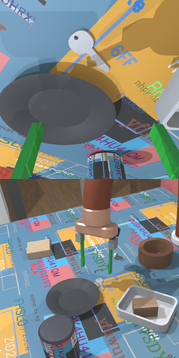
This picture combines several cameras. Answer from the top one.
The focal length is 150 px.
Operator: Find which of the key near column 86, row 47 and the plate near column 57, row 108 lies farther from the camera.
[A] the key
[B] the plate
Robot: B
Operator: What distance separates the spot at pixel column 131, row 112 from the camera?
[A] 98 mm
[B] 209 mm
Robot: B
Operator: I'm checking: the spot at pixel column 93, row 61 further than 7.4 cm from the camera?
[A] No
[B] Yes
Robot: B
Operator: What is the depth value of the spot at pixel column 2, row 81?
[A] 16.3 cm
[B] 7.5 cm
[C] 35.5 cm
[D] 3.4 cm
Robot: A
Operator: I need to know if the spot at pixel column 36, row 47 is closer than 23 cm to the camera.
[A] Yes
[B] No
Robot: A
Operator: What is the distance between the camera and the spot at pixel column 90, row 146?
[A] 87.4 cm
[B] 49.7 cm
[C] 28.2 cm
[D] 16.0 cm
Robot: C
